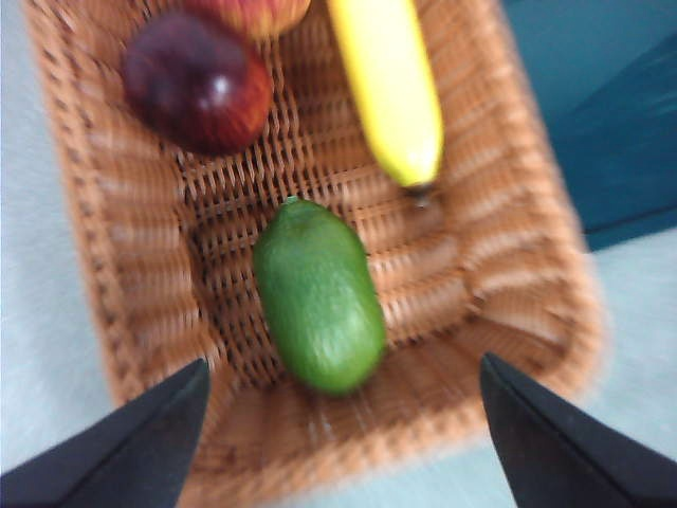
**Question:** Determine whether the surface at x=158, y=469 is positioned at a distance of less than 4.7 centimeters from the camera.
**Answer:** No.

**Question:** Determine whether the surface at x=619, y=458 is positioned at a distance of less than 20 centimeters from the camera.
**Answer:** Yes.

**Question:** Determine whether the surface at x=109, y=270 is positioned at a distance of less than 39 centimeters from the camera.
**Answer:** Yes.

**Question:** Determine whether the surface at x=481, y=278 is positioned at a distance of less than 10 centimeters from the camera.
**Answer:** No.

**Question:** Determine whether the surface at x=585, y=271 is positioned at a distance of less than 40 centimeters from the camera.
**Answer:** Yes.

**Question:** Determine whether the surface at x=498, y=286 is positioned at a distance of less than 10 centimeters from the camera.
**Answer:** No.

